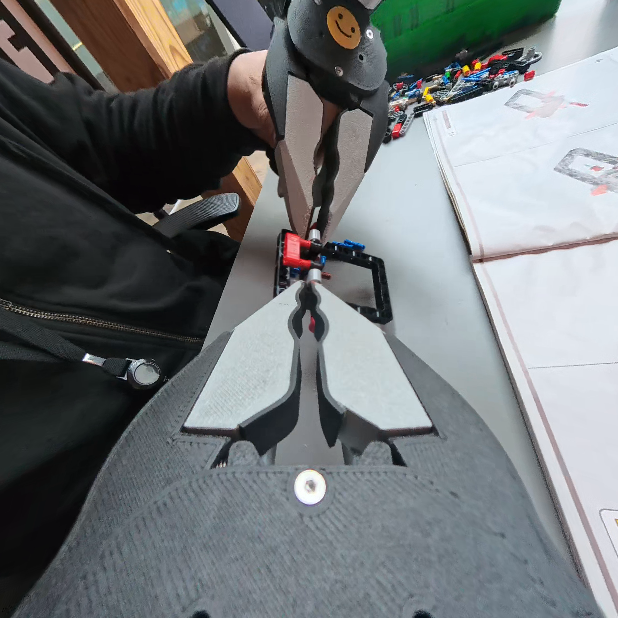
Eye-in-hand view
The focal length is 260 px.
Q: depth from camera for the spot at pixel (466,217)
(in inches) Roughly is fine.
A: 8 inches
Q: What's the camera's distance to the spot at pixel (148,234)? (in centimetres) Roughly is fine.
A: 31 centimetres
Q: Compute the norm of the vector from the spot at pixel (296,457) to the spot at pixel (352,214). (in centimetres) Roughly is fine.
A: 24 centimetres
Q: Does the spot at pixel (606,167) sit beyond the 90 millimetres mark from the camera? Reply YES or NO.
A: YES
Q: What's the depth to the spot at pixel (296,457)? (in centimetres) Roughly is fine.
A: 17 centimetres
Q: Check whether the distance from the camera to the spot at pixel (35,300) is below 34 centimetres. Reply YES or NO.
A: YES
